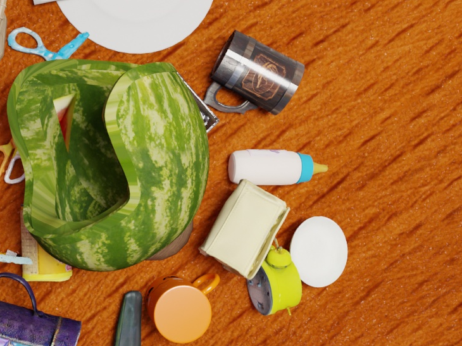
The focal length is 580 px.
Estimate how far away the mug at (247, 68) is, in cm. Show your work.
Endpoints: (215, 61), (290, 98)
Actual size ≈ 11.9 cm
Size in pixels = sqrt((290 - 215)^2 + (98 - 61)^2) = 84 px
Distance from the camera = focal length * actual size / size in pixels = 580 * 11.9 / 84 = 82.2 cm
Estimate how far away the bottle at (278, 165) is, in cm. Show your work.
Endpoints: (227, 166), (328, 167)
Actual size ≈ 14.6 cm
Size in pixels = sqrt((328 - 227)^2 + (167 - 166)^2) = 101 px
Distance from the camera = focal length * actual size / size in pixels = 580 * 14.6 / 101 = 83.8 cm
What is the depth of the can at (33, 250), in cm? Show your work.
Endpoints: (20, 217), (72, 275)
Actual size ≈ 10.6 cm
Size in pixels = sqrt((72 - 20)^2 + (275 - 217)^2) = 78 px
Distance from the camera = focal length * actual size / size in pixels = 580 * 10.6 / 78 = 78.8 cm
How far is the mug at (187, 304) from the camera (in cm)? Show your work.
Endpoints: (146, 308), (211, 308)
Actual size ≈ 9.0 cm
Size in pixels = 211 - 146 = 65 px
Distance from the camera = focal length * actual size / size in pixels = 580 * 9.0 / 65 = 80.3 cm
